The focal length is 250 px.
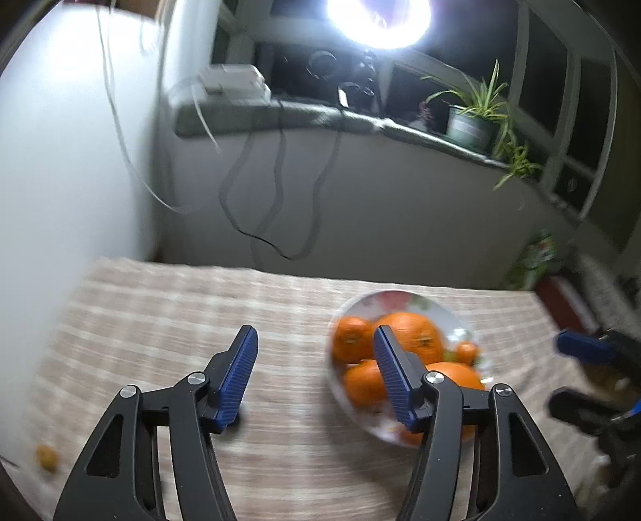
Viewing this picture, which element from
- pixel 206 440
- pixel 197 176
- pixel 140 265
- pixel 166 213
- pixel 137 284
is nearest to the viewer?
pixel 206 440

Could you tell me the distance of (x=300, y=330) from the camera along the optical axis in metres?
0.253

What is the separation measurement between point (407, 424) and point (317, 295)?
23.6 centimetres

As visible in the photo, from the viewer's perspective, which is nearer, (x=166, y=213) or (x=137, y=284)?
(x=137, y=284)

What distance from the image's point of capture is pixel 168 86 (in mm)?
353

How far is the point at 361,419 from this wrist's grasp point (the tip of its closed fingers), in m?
0.090

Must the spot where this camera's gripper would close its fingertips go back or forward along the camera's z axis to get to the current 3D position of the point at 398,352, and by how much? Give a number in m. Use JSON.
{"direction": "back", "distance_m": 0.038}

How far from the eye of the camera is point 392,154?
0.479 meters

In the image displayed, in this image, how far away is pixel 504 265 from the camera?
2.406ft

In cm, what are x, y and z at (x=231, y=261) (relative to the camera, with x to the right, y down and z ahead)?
(-21.8, -1.3, 61.1)

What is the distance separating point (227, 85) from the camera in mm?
379

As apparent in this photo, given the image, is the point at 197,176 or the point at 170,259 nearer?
the point at 197,176

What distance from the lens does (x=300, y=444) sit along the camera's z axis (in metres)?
0.160

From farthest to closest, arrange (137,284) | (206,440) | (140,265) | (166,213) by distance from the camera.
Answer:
1. (166,213)
2. (140,265)
3. (137,284)
4. (206,440)

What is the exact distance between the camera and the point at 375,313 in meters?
0.257

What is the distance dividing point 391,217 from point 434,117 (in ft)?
2.365

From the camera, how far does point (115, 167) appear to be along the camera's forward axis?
290 millimetres

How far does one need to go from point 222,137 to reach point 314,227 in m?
0.296

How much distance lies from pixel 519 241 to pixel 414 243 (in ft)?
1.545

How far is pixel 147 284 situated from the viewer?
25.4 cm

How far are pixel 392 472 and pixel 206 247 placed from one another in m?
0.594

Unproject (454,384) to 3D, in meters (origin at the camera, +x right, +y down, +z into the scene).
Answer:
(0.048, 0.041, 0.069)

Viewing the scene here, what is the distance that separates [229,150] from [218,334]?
0.374 meters

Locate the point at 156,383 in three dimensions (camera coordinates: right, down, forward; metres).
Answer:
(-0.145, 0.106, 0.171)

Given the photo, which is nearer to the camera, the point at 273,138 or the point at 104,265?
the point at 104,265

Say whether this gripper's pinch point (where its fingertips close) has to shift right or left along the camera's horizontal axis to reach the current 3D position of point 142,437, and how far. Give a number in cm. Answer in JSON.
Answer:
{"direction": "left", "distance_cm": 5.3}

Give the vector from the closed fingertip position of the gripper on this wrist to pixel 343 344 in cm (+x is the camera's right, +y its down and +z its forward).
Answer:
(2.2, 2.5, 5.4)
